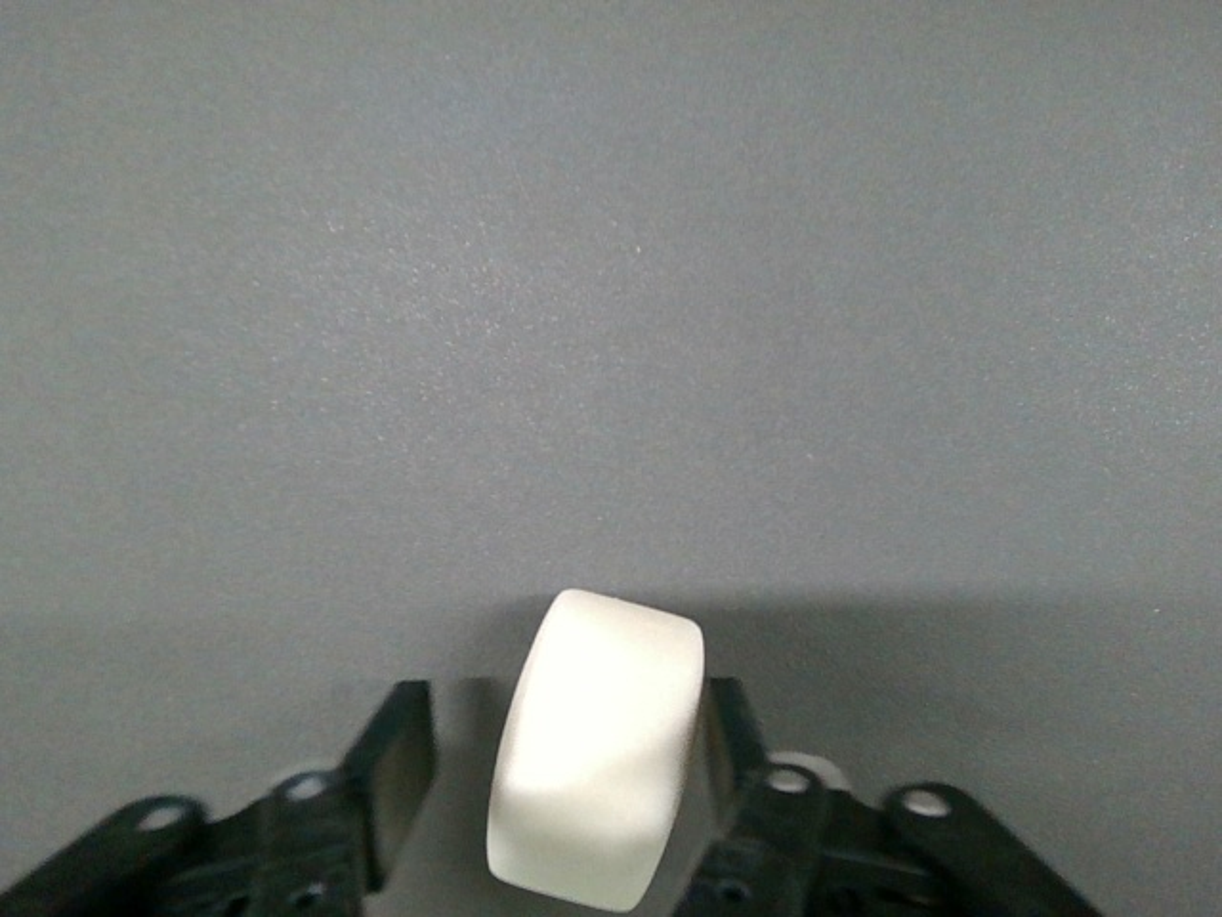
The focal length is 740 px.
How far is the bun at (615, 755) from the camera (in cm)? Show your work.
Physical span ≈ 3.4 cm
Edge pixels: (505, 728), (687, 773)
Span in the image = √((687 - 505)² + (773 - 728)²) = 187 px
Depth = focal length × physical span / span in the image = 740 × 3.4 / 187 = 13.5 cm
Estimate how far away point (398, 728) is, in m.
0.14
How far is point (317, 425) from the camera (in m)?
0.18
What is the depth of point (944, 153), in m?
0.18
